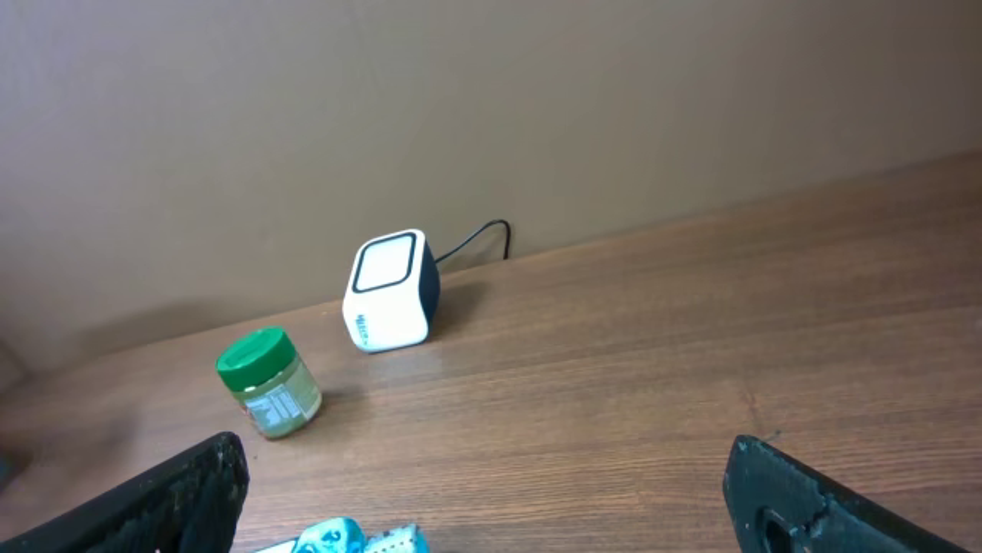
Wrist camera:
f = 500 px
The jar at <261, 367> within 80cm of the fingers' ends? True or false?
True.
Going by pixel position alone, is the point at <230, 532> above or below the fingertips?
Below.
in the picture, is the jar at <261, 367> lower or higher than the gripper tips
Higher.
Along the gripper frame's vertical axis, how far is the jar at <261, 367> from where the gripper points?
17.8cm down.
